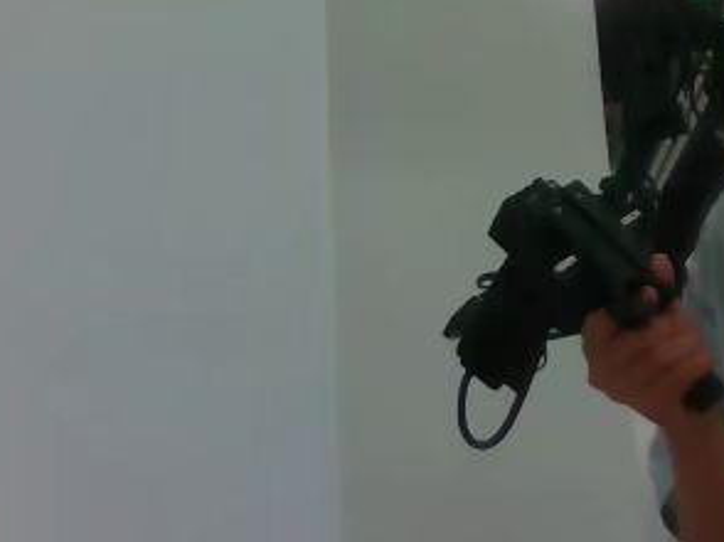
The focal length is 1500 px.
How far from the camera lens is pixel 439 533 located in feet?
5.834

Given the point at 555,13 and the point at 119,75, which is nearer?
the point at 119,75

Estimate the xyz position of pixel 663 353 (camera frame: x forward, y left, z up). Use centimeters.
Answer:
(96.9, -19.4, -5.3)

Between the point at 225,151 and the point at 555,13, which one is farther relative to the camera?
the point at 555,13

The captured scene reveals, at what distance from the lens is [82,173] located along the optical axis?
0.852m

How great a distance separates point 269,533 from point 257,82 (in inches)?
10.32

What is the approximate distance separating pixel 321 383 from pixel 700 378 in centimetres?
27.1

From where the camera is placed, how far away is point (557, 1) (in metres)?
1.988

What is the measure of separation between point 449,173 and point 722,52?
617 mm

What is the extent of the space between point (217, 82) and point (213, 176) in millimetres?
59

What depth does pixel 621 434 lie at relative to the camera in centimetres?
184.9

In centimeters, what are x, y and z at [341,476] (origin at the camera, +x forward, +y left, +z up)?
(83.7, 1.2, -11.4)

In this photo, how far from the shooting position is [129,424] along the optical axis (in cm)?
82.1

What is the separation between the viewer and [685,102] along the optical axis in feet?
4.308

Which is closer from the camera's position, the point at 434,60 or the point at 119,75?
the point at 119,75

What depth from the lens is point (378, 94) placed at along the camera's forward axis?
6.267ft

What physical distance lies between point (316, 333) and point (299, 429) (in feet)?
0.181

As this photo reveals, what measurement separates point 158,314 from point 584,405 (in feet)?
3.586

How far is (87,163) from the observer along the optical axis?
854mm

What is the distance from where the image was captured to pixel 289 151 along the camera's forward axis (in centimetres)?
87.7

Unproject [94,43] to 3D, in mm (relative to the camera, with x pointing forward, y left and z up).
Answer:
(875, 156, 133)
